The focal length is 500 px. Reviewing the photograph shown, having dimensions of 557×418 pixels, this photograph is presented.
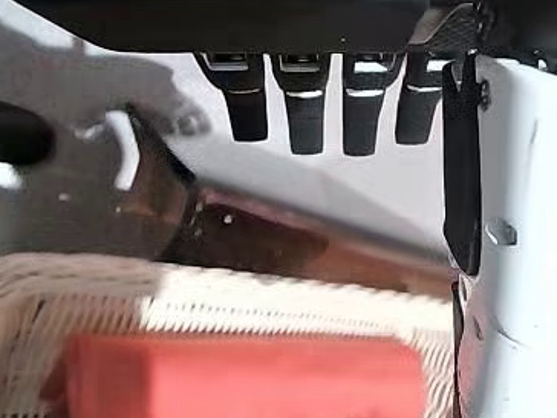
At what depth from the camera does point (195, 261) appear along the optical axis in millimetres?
290

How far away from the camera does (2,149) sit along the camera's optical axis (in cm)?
52.3

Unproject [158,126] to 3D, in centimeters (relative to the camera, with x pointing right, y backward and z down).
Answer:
(-14.1, -61.1, -9.9)

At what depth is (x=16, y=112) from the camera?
1.740 ft

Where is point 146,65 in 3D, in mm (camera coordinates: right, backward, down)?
(-152, -595, -168)

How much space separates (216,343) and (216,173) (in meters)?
0.390

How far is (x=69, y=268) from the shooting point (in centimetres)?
22.6

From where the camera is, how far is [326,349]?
313 mm

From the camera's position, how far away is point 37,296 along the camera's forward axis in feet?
0.735

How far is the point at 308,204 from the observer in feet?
2.350

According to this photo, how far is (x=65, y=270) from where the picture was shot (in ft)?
0.740

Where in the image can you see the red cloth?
(241,398)
